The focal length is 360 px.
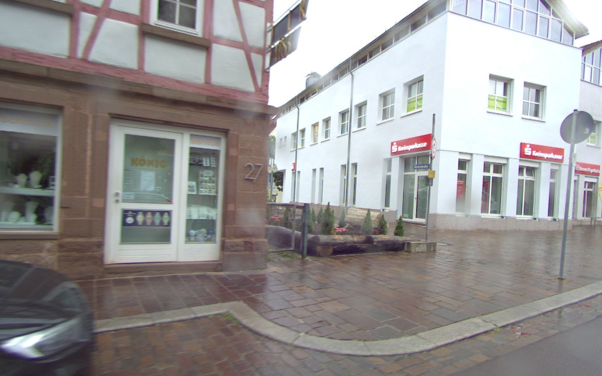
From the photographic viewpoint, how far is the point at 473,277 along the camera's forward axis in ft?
51.7

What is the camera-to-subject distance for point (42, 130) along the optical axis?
5.03 m

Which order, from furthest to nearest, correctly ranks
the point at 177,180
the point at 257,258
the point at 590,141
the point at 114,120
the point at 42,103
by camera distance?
the point at 590,141, the point at 257,258, the point at 177,180, the point at 114,120, the point at 42,103

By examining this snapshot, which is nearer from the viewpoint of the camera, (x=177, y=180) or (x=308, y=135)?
(x=177, y=180)

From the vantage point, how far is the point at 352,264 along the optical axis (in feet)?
28.5

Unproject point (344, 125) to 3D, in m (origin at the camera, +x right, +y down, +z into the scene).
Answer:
(2.84, -3.95, 23.73)

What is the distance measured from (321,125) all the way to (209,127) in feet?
70.2

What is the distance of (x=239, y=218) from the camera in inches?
246

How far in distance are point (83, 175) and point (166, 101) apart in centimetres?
164

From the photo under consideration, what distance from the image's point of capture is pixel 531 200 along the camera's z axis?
17.6 m

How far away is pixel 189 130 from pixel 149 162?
819 mm

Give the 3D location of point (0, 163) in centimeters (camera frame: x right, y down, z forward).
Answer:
(-460, -35, 535)

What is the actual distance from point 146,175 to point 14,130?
5.87 ft

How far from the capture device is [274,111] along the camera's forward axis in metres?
6.57

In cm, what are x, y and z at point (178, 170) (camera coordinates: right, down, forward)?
(-205, -28, 589)

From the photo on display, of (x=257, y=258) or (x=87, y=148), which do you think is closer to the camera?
(x=87, y=148)

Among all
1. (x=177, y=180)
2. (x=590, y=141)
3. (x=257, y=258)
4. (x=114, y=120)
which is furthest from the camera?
(x=590, y=141)

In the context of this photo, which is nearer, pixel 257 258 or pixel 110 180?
pixel 110 180

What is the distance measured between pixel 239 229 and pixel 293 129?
2704 cm

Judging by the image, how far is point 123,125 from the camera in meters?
5.52

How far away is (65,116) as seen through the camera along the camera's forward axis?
16.6ft

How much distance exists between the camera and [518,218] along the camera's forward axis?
1700 centimetres

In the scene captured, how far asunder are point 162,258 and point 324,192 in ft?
66.1
